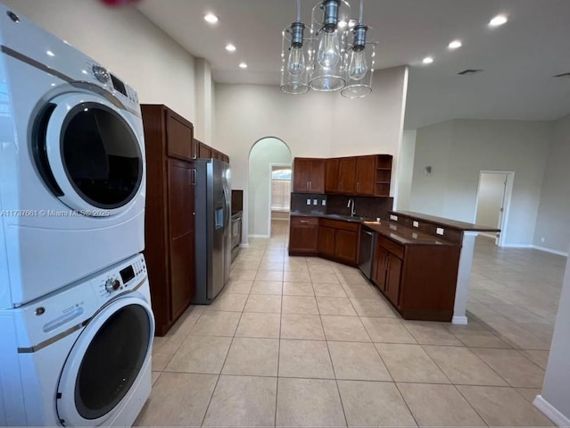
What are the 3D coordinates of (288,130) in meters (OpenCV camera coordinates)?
(0.08, -1.91, 5.38)

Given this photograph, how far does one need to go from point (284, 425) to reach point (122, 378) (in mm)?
979

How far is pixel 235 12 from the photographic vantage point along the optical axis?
2.88 m

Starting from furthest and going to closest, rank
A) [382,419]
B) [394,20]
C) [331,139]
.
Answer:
[331,139], [394,20], [382,419]

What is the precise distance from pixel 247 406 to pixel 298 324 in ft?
3.41

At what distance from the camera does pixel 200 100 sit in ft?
14.5

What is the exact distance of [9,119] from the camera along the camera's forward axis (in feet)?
2.25

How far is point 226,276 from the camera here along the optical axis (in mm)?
3371

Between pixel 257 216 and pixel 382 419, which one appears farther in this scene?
pixel 257 216

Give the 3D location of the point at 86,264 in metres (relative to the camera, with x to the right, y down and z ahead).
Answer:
(-0.80, 0.21, 0.95)

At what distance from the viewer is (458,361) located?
207cm

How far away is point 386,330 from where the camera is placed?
249 cm

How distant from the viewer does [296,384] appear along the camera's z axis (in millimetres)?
1759

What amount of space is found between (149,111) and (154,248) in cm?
122

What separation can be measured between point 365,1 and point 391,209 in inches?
122

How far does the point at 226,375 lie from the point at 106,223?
147 centimetres

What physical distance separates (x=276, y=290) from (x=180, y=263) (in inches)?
56.0

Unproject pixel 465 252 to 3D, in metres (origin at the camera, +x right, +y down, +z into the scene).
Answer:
(1.95, 0.42, 2.56)

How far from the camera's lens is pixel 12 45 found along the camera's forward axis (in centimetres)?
69

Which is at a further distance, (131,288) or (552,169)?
(552,169)

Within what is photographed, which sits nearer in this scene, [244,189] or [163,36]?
[163,36]

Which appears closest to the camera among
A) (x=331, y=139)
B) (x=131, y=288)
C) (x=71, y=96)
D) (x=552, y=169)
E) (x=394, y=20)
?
(x=71, y=96)

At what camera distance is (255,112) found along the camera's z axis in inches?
211
